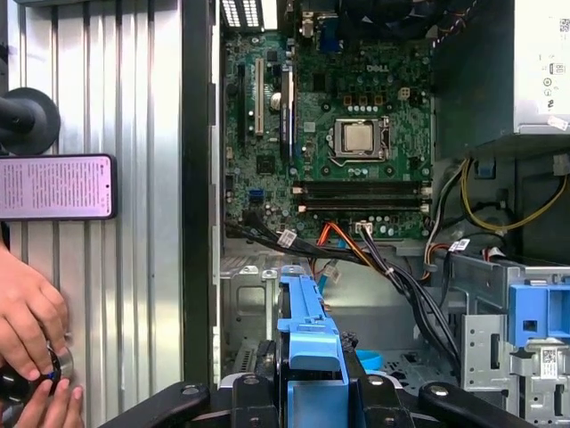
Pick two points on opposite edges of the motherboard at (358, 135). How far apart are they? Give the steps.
Physical size ≈ 24.4 cm
Opposite edges: (225, 134), (431, 137)
Size in the image = √((431 - 225)² + (137 - 134)²) = 206 px
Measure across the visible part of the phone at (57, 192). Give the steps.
Physical size ≈ 7.8 cm
Opposite edges: (57, 155), (58, 220)
Size in the image = √((58 - 57)² + (220 - 155)²) = 65 px
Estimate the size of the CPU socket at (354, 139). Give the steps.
Physical size ≈ 6.4 cm
Opposite edges: (334, 139), (388, 139)
Size in the image = 388 - 334 = 54 px
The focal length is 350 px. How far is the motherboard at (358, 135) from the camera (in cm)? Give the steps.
Distance from the camera = focal length × physical size / size in the image = 350 × 24.4 / 206 = 41.5 cm
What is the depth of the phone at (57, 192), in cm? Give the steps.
Distance from the camera = focal length × physical size / size in the image = 350 × 7.8 / 65 = 42.0 cm
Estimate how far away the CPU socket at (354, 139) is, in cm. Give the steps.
Distance from the camera = focal length × physical size / size in the image = 350 × 6.4 / 54 = 41.5 cm
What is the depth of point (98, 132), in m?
0.434
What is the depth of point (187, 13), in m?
0.259
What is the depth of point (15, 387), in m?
0.420
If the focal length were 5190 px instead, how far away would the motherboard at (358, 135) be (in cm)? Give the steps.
Distance from the camera = focal length × physical size / size in the image = 5190 × 24.4 / 206 = 614.7 cm
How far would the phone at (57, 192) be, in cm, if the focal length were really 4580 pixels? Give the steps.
Distance from the camera = focal length × physical size / size in the image = 4580 × 7.8 / 65 = 549.6 cm
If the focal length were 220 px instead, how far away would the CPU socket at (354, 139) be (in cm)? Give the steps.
Distance from the camera = focal length × physical size / size in the image = 220 × 6.4 / 54 = 26.1 cm
